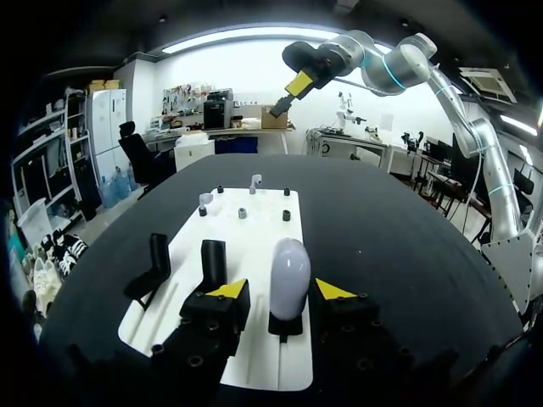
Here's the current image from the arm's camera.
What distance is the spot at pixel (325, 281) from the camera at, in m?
Approximately 0.166 meters.
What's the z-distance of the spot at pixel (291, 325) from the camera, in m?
Approximately 0.094 meters.
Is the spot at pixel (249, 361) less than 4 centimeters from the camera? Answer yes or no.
No.
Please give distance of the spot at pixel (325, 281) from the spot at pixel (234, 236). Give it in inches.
Approximately 4.5 inches.
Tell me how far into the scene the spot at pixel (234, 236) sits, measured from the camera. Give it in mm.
Approximately 205 millimeters.
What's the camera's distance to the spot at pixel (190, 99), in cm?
Approximately 245.7 centimeters.
